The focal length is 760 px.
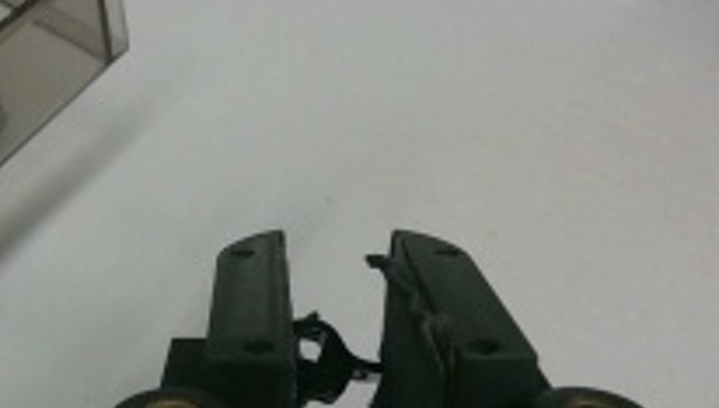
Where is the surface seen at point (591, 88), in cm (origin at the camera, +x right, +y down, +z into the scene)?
(8.0, -4.0, 28.3)

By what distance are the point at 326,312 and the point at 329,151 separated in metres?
0.060

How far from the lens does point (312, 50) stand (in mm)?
280

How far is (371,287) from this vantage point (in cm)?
22.4

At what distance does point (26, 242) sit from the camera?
0.219 metres

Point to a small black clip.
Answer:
[326, 357]

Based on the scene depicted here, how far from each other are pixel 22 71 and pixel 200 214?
95 mm

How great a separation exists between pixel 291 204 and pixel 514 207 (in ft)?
0.232

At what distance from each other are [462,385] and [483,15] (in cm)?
24.5

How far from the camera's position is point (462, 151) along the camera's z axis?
10.22 inches

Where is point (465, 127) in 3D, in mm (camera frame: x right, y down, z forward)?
(35, -25, 266)

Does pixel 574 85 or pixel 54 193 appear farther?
pixel 574 85

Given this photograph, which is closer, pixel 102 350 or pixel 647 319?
pixel 102 350

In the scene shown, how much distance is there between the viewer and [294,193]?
9.50 inches

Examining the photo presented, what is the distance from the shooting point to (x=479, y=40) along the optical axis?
0.292m

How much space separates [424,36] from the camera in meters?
0.290

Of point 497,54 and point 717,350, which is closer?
point 717,350

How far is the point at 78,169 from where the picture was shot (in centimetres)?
23.7
